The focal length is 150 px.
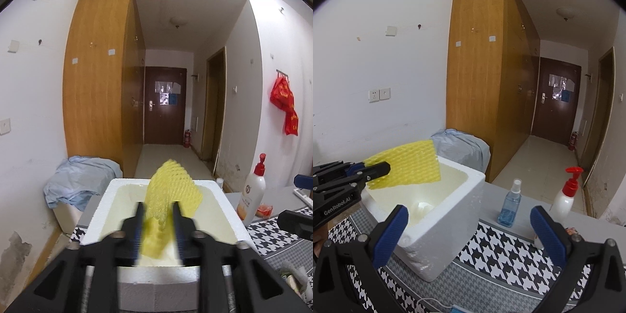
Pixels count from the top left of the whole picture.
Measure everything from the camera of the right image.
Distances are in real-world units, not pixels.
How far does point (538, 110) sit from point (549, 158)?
141.0cm

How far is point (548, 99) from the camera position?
2.97 metres

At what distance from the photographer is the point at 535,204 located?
1.292ft

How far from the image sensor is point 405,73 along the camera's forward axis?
3.191ft

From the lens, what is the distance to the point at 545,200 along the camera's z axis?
1462mm

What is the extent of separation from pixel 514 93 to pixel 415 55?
3.724 ft

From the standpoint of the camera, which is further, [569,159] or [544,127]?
[544,127]

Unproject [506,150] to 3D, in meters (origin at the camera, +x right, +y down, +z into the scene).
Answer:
(0.499, -0.080, 1.916)

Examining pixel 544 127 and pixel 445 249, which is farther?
pixel 544 127

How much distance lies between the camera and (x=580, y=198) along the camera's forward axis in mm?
1437

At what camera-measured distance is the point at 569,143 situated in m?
2.88

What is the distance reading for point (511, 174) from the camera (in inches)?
74.60

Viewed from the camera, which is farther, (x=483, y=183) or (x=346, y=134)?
(x=346, y=134)

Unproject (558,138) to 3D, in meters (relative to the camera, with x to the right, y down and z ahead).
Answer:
(2.193, -0.473, 3.158)

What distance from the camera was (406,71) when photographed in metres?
0.97

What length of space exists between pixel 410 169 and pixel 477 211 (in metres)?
0.15

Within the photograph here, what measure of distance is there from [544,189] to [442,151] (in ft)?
4.26
